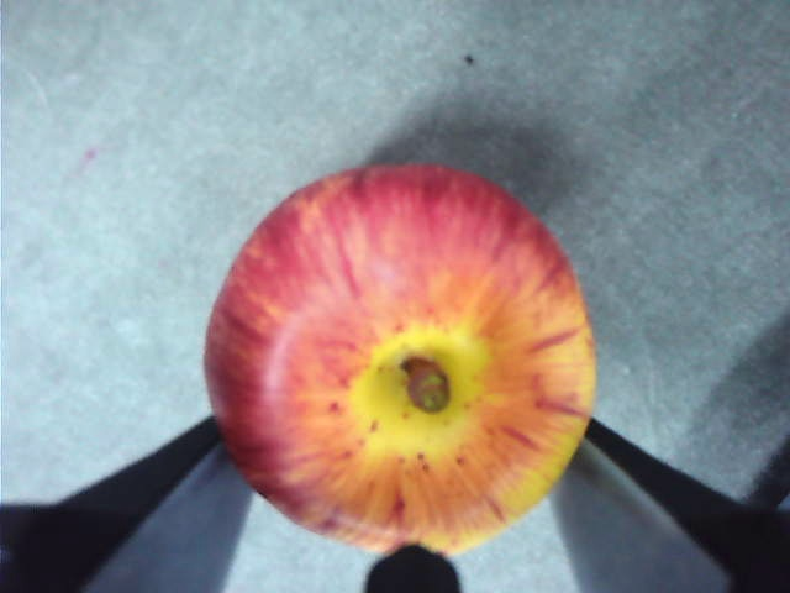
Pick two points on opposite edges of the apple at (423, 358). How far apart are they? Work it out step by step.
Real size ≈ 6.2 cm
Edge pixels: (205, 358), (594, 358)
Size in the image = 594 - 205 = 389 px
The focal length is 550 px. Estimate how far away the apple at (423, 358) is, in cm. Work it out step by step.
Distance from the camera = focal length · real size / size in the image = 550 · 6.2 / 389 = 8.8 cm
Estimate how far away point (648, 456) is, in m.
0.099
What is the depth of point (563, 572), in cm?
16.3
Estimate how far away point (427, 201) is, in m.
0.081
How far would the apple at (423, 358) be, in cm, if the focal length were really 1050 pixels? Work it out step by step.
Distance from the camera = focal length · real size / size in the image = 1050 · 6.2 / 389 = 16.7 cm
